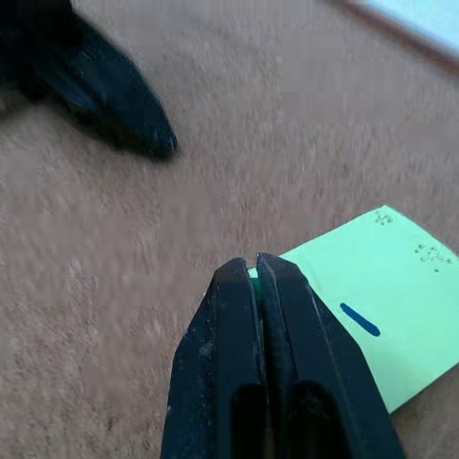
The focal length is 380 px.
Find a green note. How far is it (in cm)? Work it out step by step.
Position in the image: (379, 265)
Endpoints: (356, 218), (456, 363)
Apparent size = √((456 − 356)² + (363 − 218)²) = 176 px
Physical size ≈ 5.3 cm
Depth = focal length × physical size / apparent size = 380 × 5.3 / 176 = 11.4 cm
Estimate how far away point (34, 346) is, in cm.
11.0
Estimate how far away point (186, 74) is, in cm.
19.4
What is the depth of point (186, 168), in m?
0.153
